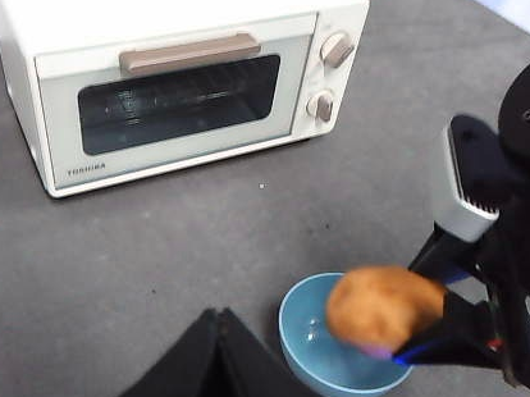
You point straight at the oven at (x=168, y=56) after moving 1.8 inches left and 0.7 inches up.
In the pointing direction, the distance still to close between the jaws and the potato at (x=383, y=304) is 10.4 inches.
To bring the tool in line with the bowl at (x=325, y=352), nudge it right.
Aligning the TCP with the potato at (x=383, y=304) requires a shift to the right.
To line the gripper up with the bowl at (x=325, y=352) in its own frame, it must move 9.3 inches down.
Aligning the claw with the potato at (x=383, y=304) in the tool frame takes 4.7 inches right and 5.5 inches down.
